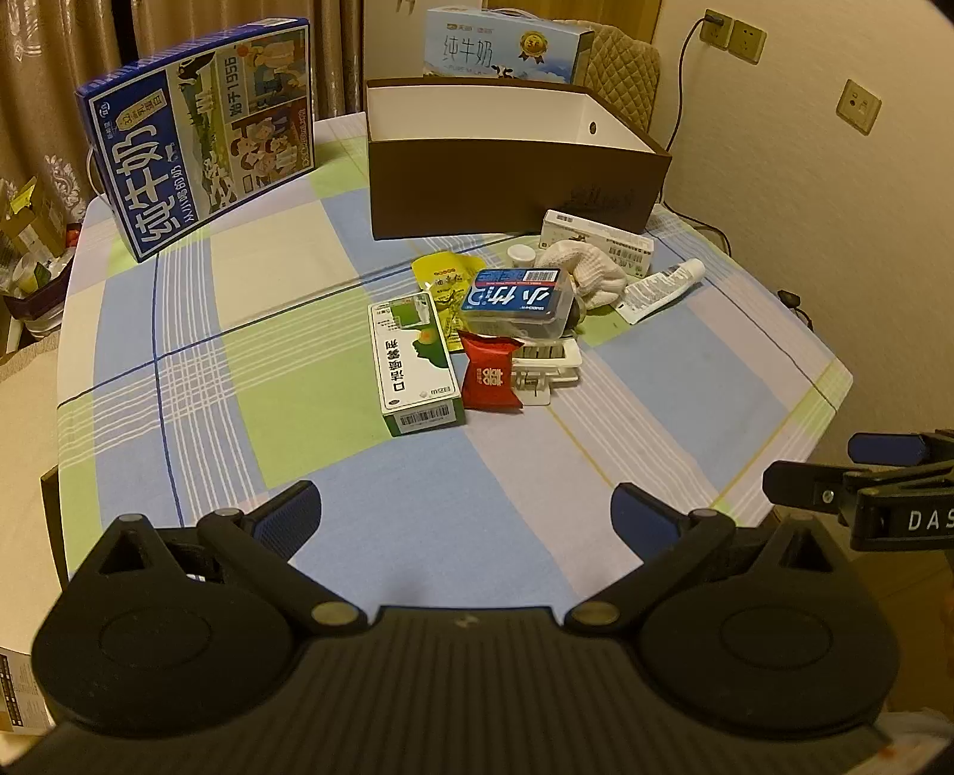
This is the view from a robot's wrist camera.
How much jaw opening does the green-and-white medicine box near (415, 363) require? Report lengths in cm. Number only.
5.4
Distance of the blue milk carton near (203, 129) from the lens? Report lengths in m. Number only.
0.378
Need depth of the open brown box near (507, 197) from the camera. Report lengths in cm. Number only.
44.9
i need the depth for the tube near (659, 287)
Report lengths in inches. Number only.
17.3
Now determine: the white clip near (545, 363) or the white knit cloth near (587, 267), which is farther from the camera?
white knit cloth
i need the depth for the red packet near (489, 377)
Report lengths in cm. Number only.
31.5
